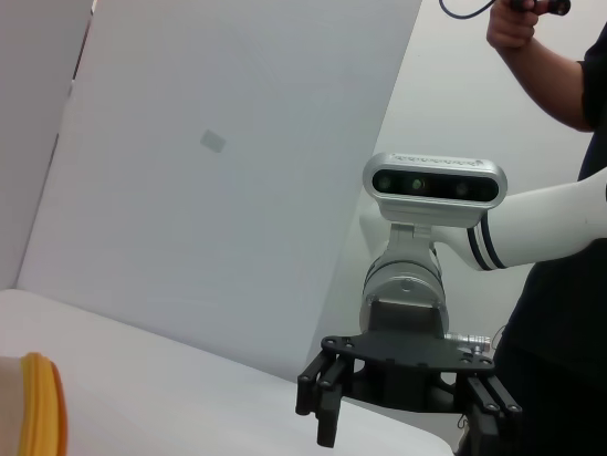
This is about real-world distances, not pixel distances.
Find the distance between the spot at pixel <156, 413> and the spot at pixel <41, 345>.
6.9 inches
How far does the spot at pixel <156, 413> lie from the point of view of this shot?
26.2 inches
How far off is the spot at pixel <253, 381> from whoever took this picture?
33.4 inches
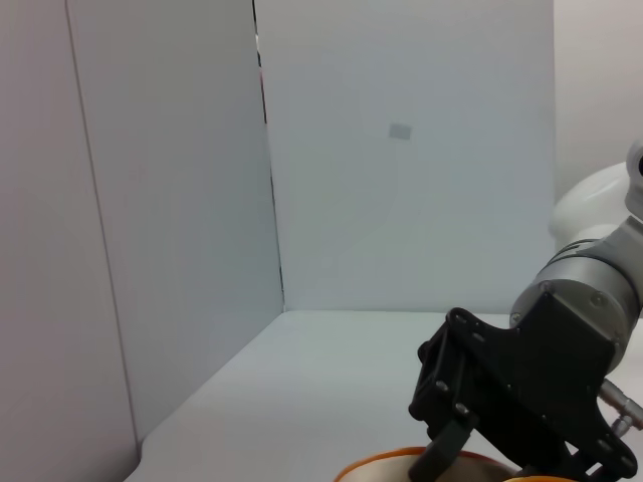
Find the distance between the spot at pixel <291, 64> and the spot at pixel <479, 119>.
11.3 inches
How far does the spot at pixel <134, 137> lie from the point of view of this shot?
24.3 inches
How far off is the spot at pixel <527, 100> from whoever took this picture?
33.1 inches
